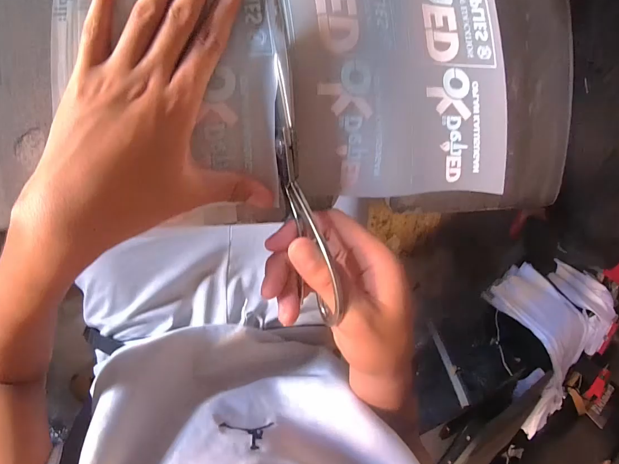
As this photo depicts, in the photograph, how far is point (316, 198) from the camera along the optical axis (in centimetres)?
27.7

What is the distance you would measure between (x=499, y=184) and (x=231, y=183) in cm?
22.3

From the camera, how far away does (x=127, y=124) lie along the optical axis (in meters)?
0.153

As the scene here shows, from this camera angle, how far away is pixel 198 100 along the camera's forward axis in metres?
0.185

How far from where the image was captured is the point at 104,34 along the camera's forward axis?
15.2cm

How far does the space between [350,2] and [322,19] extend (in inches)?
1.13

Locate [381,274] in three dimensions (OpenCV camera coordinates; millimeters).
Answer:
(48, 28, 225)

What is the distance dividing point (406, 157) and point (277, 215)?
11.3cm

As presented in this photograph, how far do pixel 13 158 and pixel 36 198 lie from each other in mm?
69

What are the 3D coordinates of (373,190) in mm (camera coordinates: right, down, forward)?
(51, -32, 269)

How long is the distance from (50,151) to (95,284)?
0.296 m

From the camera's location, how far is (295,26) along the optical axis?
0.650 ft

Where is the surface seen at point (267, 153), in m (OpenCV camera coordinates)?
(-0.029, -0.054, 0.235)

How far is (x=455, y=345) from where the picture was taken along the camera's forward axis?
1791 millimetres

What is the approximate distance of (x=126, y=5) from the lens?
15.6 centimetres

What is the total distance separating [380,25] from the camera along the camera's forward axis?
221 mm

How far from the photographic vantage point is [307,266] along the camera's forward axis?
0.682ft

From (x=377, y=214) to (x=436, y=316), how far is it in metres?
0.733
